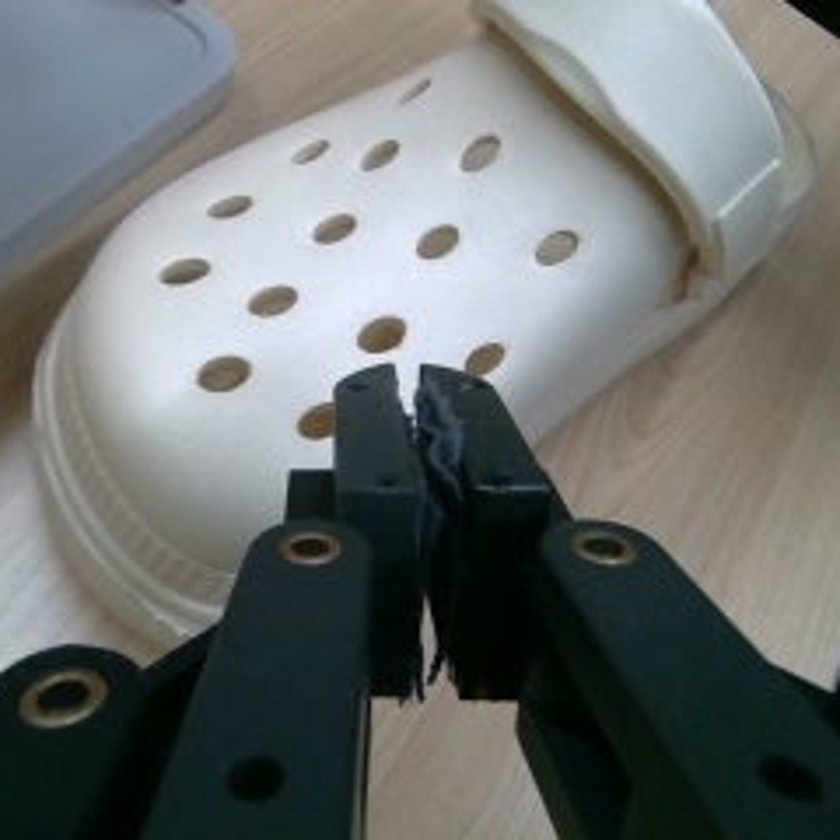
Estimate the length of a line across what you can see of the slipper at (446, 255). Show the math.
True span ≈ 17.8 cm
Opposite edges: (44, 492), (753, 75)
Span in pixels = sqrt((753 - 44)^2 + (492 - 75)^2) = 823 px
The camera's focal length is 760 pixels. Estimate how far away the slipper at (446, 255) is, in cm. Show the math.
Distance = focal length * true span / span in pixels = 760 * 17.8 / 823 = 16.4 cm
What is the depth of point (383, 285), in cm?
14.8
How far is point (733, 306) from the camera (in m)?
0.274
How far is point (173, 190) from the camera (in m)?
0.160
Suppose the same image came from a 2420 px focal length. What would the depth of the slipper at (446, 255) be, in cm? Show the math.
Distance = focal length * true span / span in pixels = 2420 * 17.8 / 823 = 52.3 cm
